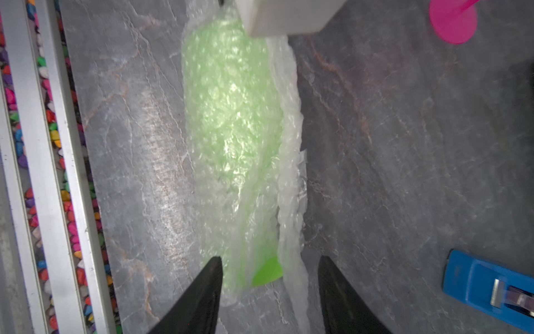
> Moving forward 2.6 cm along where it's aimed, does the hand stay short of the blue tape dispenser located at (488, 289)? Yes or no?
yes
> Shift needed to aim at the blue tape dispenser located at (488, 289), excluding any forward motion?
right by 23.1 cm, then down by 11.2 cm
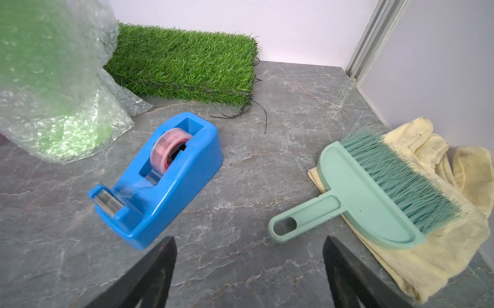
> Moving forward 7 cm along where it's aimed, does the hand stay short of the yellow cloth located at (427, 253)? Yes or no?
no
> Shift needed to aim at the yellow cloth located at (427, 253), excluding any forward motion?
right by 15.6 cm, then down by 5.6 cm
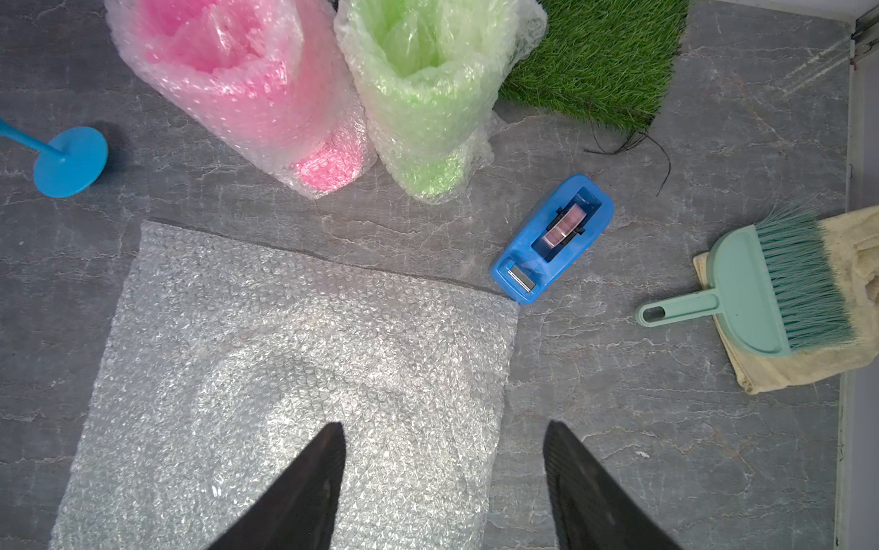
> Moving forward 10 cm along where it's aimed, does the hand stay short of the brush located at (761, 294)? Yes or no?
yes
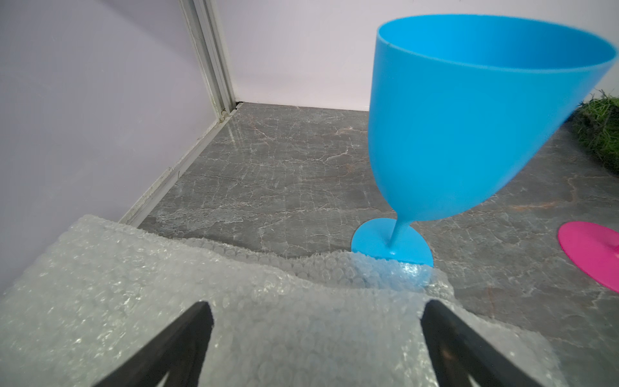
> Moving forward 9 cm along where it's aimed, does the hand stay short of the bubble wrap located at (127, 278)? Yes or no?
no
